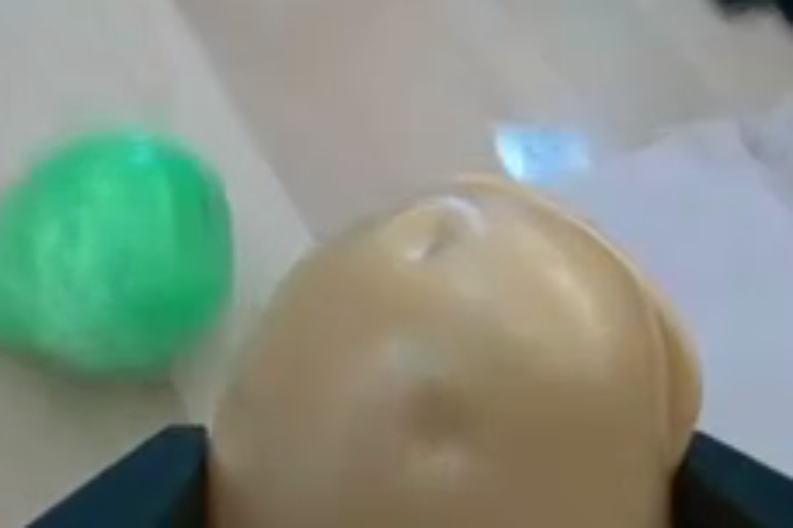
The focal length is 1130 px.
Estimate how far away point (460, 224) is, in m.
0.10
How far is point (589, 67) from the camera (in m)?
0.34
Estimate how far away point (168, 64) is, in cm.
30.9
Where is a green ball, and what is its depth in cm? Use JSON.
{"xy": [95, 265], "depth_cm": 21.7}
